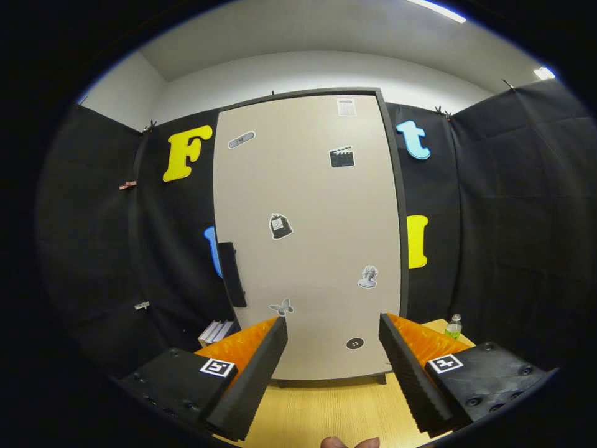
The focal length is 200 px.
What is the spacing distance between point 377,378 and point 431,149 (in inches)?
47.67

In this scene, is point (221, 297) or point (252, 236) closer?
point (252, 236)

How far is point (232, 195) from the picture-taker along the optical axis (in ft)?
1.079

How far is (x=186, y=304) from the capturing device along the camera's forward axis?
2.514 ft

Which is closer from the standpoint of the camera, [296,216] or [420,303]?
[296,216]

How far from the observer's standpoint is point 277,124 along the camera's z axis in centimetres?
31.5

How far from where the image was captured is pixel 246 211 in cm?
32.6

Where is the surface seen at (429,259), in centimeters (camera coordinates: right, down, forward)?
(68.7, 21.7, 90.5)

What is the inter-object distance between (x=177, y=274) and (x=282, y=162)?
751 millimetres

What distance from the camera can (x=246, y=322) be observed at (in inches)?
13.20

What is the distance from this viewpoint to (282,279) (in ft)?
1.058

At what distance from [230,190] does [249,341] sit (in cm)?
28.5

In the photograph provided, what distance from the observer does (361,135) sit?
301mm

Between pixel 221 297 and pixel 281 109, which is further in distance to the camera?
pixel 221 297

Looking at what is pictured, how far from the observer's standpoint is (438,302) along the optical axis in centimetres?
91.3

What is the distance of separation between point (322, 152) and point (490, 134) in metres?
0.981

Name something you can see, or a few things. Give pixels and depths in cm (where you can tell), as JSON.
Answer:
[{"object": "white ceiling", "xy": [327, 37]}, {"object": "long strip light", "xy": [436, 9]}, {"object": "small bottle", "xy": [454, 326], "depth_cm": 41.7}, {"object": "pale wooden floor", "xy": [327, 410]}]

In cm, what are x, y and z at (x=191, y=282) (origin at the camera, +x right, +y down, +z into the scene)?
(-46.5, 27.1, 75.3)
